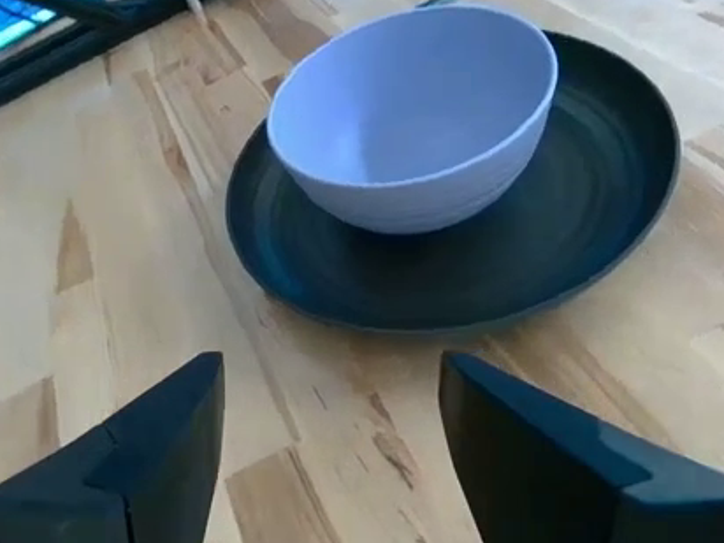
Query: Width across the bowl, please. Use cm.
Result: 14.5 cm
Query: How far off is the bowl from whoever took this picture, in cm?
Result: 37.0 cm
Query: Along the viewing direction, how far away is the plate, in cm?
Result: 31.9 cm
